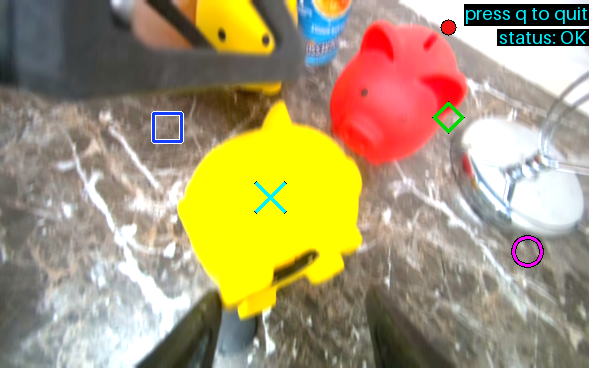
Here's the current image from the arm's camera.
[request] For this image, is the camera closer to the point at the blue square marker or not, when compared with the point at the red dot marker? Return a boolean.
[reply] True
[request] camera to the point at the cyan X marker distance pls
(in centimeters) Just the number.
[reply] 10.0
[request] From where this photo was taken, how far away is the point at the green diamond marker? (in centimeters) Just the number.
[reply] 28.2
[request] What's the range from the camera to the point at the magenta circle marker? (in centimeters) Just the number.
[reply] 22.1
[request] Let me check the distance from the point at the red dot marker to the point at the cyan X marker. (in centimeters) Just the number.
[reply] 50.6
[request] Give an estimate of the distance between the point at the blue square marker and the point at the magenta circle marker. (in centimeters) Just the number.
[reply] 40.2
